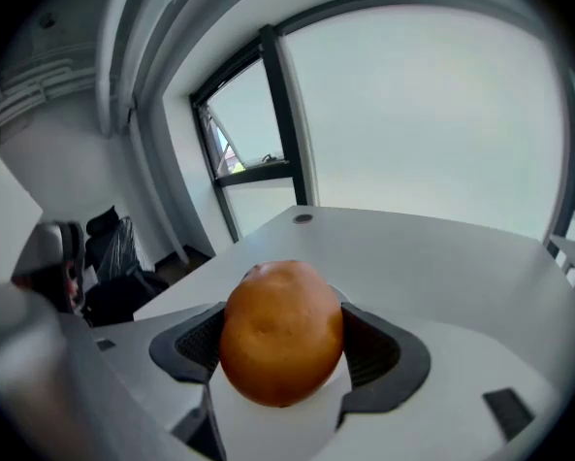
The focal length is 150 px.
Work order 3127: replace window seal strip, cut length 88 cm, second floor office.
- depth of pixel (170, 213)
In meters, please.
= 1.53
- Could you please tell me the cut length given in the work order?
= 88 cm
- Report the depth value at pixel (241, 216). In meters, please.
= 1.45
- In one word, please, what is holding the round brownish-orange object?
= Gripper
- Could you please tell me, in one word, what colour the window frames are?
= Black
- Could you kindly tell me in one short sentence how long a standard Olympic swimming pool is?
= A standard Olympic swimming pool is 50 metres long.
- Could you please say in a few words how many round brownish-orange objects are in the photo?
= Just one
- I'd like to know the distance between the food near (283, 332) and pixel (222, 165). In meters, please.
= 1.55
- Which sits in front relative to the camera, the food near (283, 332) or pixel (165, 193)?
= food near (283, 332)
